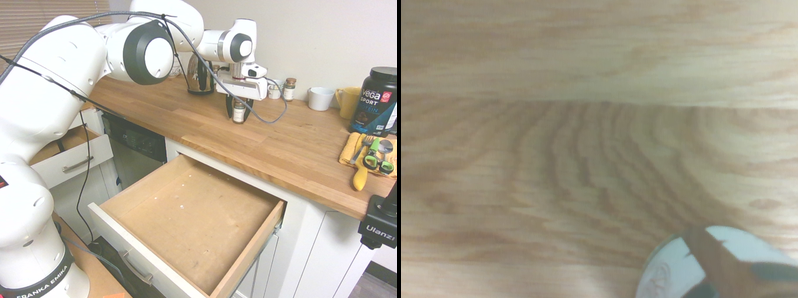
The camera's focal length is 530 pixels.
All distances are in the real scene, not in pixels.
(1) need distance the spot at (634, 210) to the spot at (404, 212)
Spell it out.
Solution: seven centimetres
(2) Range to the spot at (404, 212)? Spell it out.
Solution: sixteen centimetres
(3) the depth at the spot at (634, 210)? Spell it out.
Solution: sixteen centimetres
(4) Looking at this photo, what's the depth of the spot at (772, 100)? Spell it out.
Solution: sixteen centimetres
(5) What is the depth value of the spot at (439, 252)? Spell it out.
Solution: sixteen centimetres
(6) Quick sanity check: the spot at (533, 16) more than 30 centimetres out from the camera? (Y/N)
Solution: N
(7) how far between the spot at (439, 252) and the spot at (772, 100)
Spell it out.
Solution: eleven centimetres
